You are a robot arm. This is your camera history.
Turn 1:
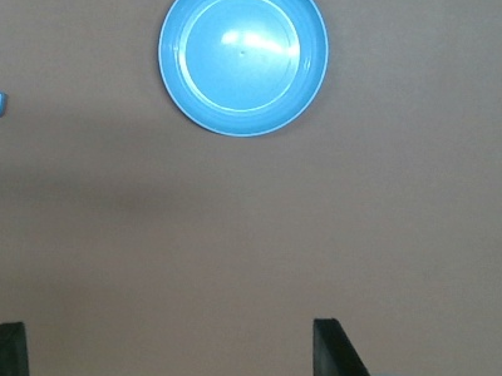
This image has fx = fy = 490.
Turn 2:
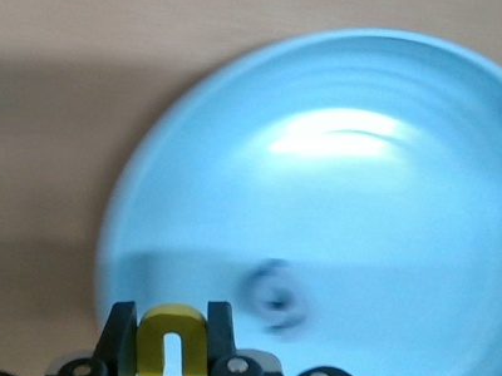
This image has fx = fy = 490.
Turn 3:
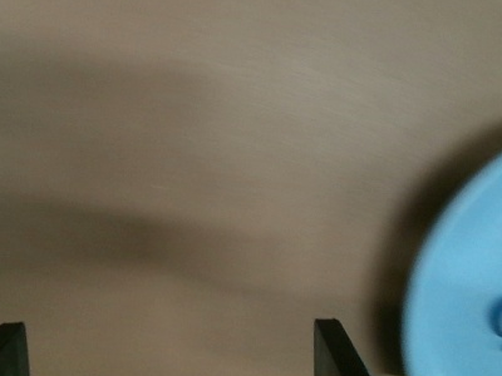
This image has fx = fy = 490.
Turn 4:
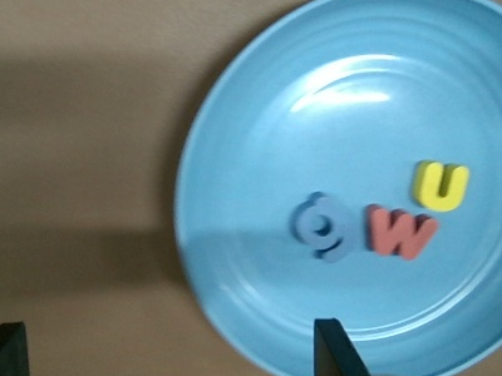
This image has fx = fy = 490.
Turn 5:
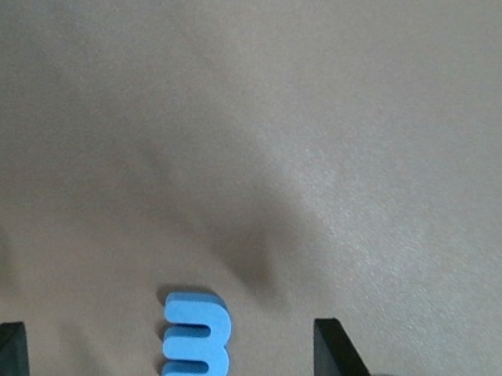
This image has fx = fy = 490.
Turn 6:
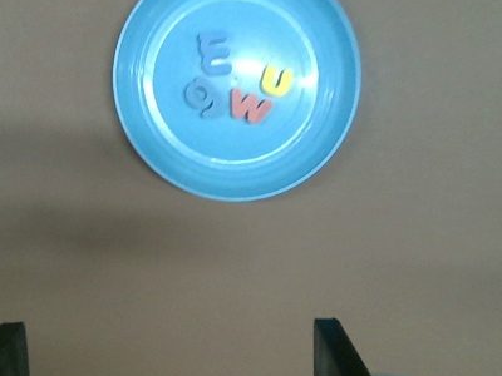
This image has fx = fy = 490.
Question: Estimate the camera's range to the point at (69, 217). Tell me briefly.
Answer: The point at (69, 217) sits 41 centimetres from the camera.

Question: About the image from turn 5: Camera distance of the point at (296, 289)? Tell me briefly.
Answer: Along the camera's viewing axis, the point at (296, 289) is 19 centimetres out.

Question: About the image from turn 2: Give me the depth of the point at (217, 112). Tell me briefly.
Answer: The camera is separated from the point at (217, 112) by 18 centimetres.

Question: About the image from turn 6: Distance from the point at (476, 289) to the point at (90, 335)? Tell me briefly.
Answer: The point at (476, 289) lies at a distance from the point at (90, 335) of about 34 centimetres.

